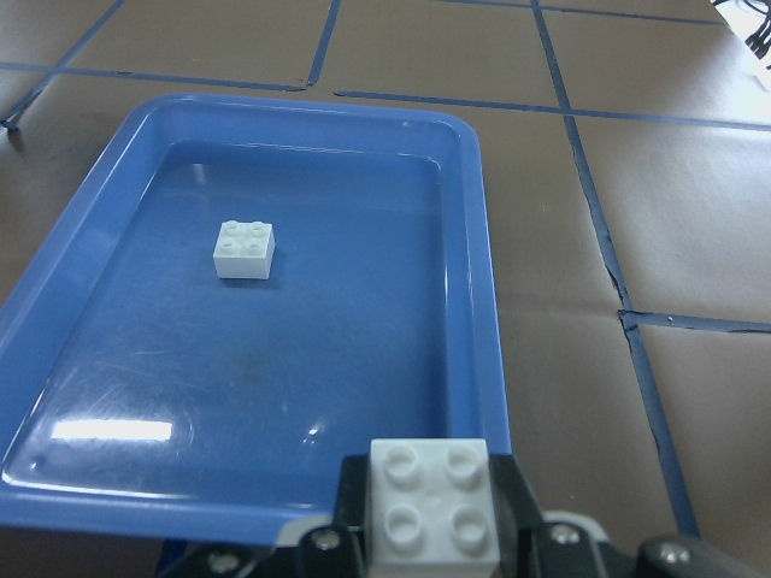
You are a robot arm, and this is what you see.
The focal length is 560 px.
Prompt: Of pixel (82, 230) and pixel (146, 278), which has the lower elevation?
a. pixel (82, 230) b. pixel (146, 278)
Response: b.

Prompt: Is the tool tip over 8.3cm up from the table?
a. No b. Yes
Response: b.

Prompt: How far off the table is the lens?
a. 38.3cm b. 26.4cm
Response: b.

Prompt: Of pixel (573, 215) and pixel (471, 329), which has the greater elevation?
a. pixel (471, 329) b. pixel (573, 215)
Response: a.

